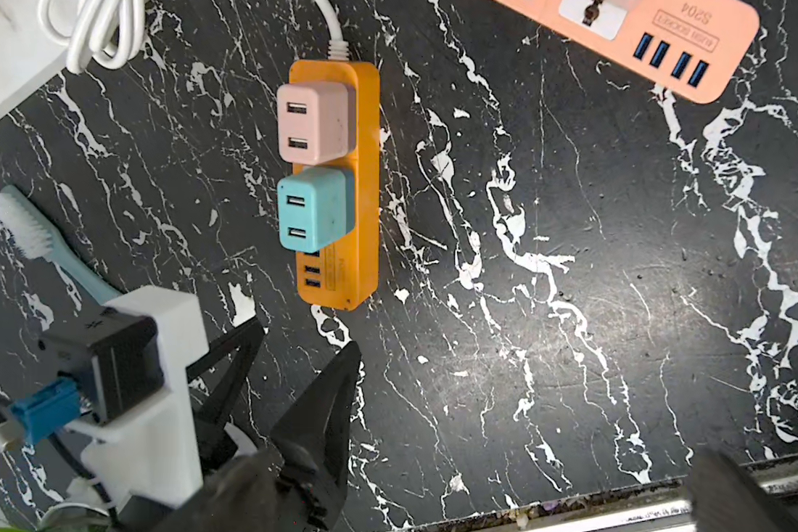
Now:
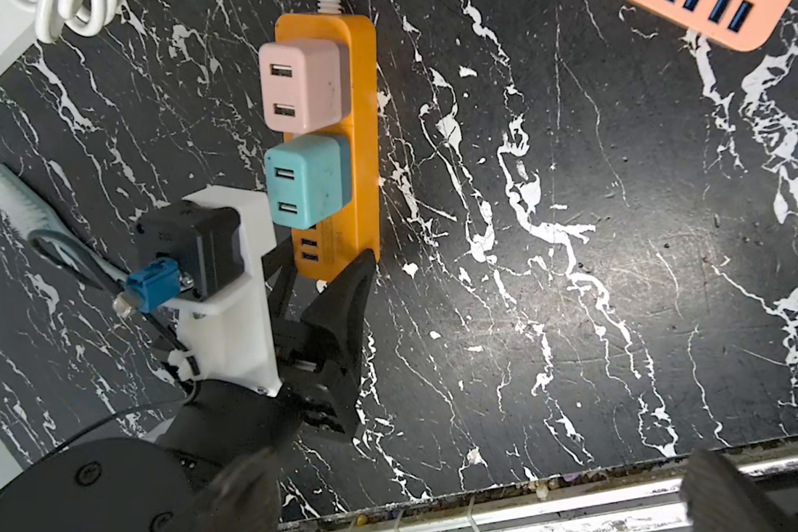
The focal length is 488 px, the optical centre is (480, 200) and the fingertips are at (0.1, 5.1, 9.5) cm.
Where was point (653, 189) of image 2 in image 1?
[627, 224]
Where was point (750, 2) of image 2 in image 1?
[706, 62]
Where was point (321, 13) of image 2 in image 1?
[332, 59]
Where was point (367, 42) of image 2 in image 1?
[372, 86]
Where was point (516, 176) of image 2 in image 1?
[503, 209]
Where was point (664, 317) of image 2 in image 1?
[638, 344]
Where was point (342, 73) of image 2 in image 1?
[349, 112]
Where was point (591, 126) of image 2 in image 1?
[571, 165]
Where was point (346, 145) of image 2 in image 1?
[351, 177]
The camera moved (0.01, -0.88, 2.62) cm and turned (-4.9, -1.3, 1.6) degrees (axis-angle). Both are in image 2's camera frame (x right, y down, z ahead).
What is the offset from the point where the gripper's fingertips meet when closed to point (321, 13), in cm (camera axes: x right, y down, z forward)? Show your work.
Same point in image 1: (332, 59)
Lens distortion: small
Without the rotation = (332, 59) rotated by (4.9, 1.3, -1.6) degrees = (335, 18)
Parallax in x = 335 − 321 = 14 px
Pixels from centre = 335 − 480 = -145 px
Depth = (focal length × move right − pixels from centre × move ahead) ÷ parallax = (488 × 0.01 − (-145) × 2.62) ÷ 14 = (4.88 − (-379.9)) ÷ 14 = 384.78 ÷ 14 = 27.5 cm
Right of the camera ≈ -9.0 cm
Down from the camera ≈ -9.8 cm
From the fingertips = (right, down, depth) − fingertips = (-9.0, -9.8, 27.5) − (0.1, 5.1, 9.5) = (-9.1, -14.9, 18.0) cm
Between the fingers? no
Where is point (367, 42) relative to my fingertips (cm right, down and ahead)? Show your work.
Same point in image 1: (372, 86)
Lens distortion: small
Without the rotation = (372, 86) rotated by (4.9, 1.3, -1.6) degrees = (377, 45)
Parallax in x = 377 − 367 = 10 px
Pixels from centre = 377 − 480 = -103 px
Depth = (focal length × move right − pixels from centre × move ahead) ÷ parallax = (488 × 0.01 − (-103) × 2.62) ÷ 10 = (4.88 − (-269.86)) ÷ 10 = 274.74 ÷ 10 = 27.5 cm
Right of the camera ≈ -6.4 cm
Down from the camera ≈ -8.3 cm
From the fingertips = (right, down, depth) − fingertips = (-6.4, -8.3, 27.5) − (0.1, 5.1, 9.5) = (-6.5, -13.4, 18.0) cm
Between the fingers? no
